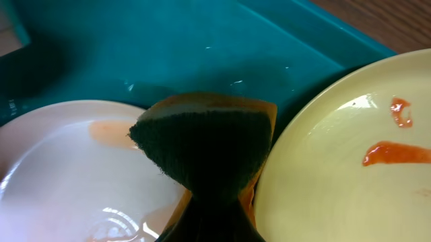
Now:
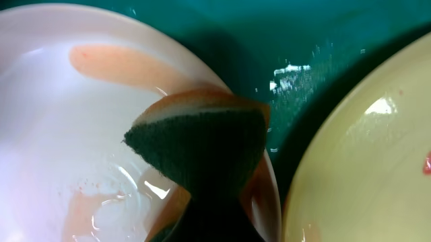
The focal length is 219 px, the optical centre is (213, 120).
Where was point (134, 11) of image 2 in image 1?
[139, 94]
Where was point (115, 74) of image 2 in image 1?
[124, 140]
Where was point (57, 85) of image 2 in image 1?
[77, 148]
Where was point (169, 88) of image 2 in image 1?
hidden
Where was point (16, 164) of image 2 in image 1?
[35, 215]
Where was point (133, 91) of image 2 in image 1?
[137, 151]
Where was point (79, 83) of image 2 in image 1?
[94, 147]
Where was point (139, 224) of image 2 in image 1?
out of view
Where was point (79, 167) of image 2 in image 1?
[91, 214]
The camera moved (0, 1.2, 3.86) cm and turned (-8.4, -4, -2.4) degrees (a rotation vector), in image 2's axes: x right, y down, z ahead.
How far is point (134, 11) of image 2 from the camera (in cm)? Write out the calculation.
Same point in image 1: (139, 94)
Lens distortion: small
Corrected for the turn = (139, 94) rotated by (8.4, 4, 2.4) degrees = (156, 59)
Disparity in y = 59 - 11 = 48 px
Pixels from centre = 59 - 120 = -61 px
Depth = (focal length * move down - pixels from centre * move ahead) / disparity = (219 * 1.2 - (-61) * 3.86) / 48 = (262.8 - (-235.46)) / 48 = 498.26 / 48 = 10.4 cm
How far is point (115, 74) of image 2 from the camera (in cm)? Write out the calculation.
Same point in image 1: (124, 140)
Lens distortion: small
Corrected for the turn = (124, 140) rotated by (8.4, 4, 2.4) degrees = (141, 104)
Disparity in y = 104 - 74 = 30 px
Pixels from centre = 104 - 120 = -16 px
Depth = (focal length * move down - pixels from centre * move ahead) / disparity = (219 * 1.2 - (-16) * 3.86) / 30 = (262.8 - (-61.76)) / 30 = 324.56 / 30 = 10.8 cm
